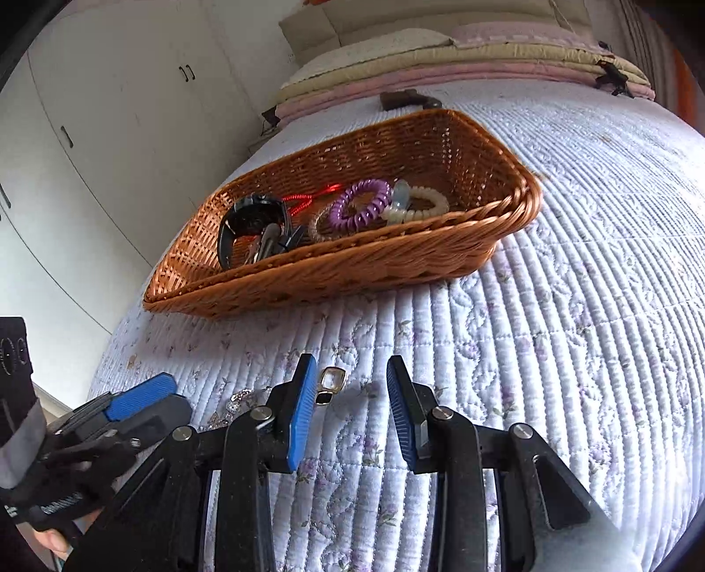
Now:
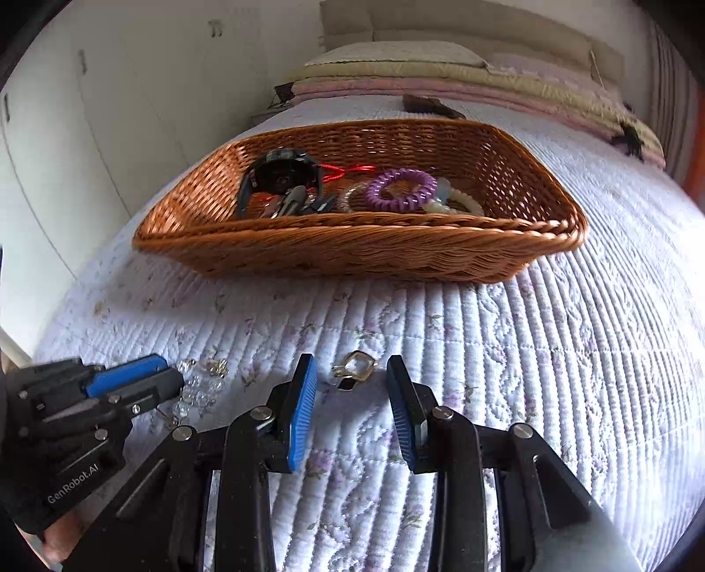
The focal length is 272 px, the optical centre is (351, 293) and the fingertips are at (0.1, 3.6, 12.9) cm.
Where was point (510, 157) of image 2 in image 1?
[465, 138]
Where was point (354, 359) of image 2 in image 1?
[330, 375]
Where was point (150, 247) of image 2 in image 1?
[156, 307]
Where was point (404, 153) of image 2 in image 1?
[369, 161]
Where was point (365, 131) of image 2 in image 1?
[328, 150]
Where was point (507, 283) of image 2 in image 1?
[482, 271]
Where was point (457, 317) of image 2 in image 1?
[426, 319]
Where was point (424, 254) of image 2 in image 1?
[381, 267]
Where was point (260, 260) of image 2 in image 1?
[248, 300]
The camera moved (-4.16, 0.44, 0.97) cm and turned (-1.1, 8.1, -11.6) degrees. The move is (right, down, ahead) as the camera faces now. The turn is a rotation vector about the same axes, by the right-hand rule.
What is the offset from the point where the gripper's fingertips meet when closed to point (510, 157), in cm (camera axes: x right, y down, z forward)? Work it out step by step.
In image 1: (465, 138)
Lens distortion: too large to triangulate
Estimated depth ≈ 16.7 cm
Right of the camera ≈ 12.5 cm
Down from the camera ≈ -10.7 cm
From the fingertips = (right, down, depth) − fingertips = (12.5, -10.7, 16.7) − (0.1, 3.6, 12.9) = (12.4, -14.3, 3.8) cm
Between the fingers? no
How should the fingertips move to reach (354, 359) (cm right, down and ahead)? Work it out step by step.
In image 1: (330, 375)
Lens distortion: small
Corrected for the turn = (330, 375) rotated by (1.1, -8.1, 11.6) degrees = (275, 361)
Parallax in x = 275 − 354 = -79 px
Pixels from centre = 275 − 351 = -76 px
Depth = (focal length × move right − pixels from centre × move ahead) ÷ parallax = (272 × (-4.16) − (-76) × 0.97) ÷ (-79) = (-1131.52 − (-73.72)) ÷ (-79) = -1057.8 ÷ (-79) = 13.4 cm
Right of the camera ≈ 0.2 cm
Down from the camera ≈ 3.4 cm
From the fingertips = (right, down, depth) − fingertips = (0.2, 3.4, 13.4) − (0.1, 3.6, 12.9) = (0.1, -0.2, 0.5) cm
Between the fingers? maybe
